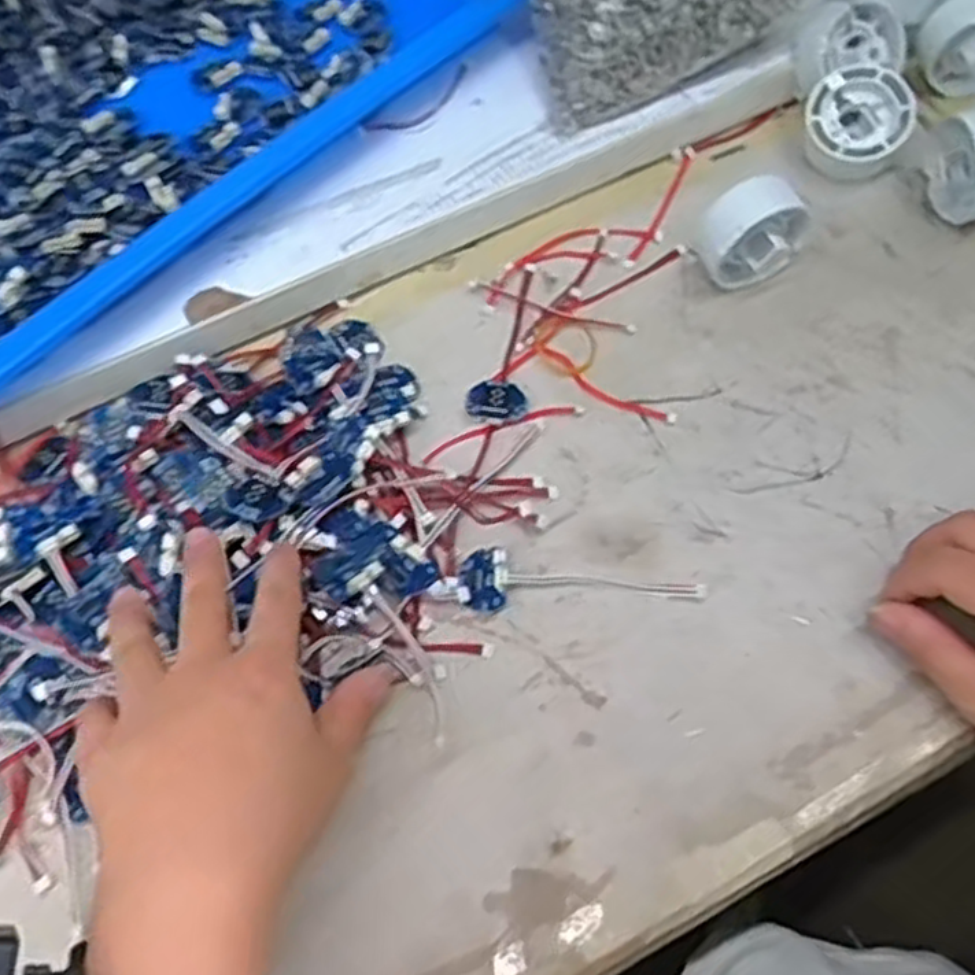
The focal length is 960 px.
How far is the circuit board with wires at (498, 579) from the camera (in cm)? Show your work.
Endpoints: (457, 587), (706, 587)
Actual size: about 10.5 cm
Size in pixels = 706 - 457 = 249 px
Depth = focal length * actual size / size in pixels = 960 * 10.5 / 249 = 40.5 cm
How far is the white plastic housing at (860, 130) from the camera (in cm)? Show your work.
Endpoints: (857, 64), (857, 181)
Actual size: about 6.2 cm
Size in pixels = 181 - 64 = 117 px
Depth = focal length * actual size / size in pixels = 960 * 6.2 / 117 = 50.9 cm
